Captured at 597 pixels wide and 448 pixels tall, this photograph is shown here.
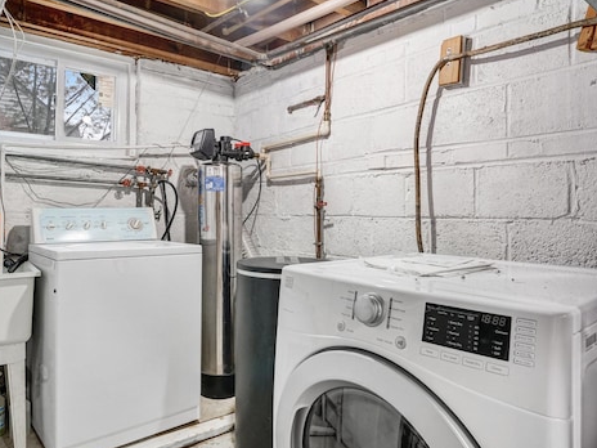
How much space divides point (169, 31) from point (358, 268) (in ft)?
5.67

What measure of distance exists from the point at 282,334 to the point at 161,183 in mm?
1767

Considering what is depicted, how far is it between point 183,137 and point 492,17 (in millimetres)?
1905

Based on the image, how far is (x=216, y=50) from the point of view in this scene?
2374 millimetres

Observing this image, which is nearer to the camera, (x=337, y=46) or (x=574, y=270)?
(x=574, y=270)

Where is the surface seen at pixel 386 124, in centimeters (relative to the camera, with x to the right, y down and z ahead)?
(43, -49, 200)

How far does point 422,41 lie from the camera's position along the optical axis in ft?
6.11

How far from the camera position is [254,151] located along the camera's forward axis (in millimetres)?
2595

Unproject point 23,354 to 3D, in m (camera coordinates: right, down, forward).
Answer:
(-1.18, 0.56, 1.67)

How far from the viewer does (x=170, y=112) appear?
2651mm

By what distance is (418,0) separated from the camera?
1.80m

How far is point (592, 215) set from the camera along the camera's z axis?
4.68 feet

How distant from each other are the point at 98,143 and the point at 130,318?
50.1 inches

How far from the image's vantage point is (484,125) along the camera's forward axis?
167cm

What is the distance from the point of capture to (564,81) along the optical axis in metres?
1.47

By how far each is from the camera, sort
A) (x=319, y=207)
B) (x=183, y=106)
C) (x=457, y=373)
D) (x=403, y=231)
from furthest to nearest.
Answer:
(x=183, y=106), (x=319, y=207), (x=403, y=231), (x=457, y=373)

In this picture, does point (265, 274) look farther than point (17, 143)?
No

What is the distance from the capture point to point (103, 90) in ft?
8.15

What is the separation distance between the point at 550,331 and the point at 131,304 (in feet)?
5.14

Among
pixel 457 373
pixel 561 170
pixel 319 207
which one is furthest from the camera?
pixel 319 207

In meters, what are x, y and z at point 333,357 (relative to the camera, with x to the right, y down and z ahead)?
(0.08, 0.32, 0.98)

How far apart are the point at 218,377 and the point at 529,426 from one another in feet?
6.19

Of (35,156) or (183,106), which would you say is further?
(183,106)
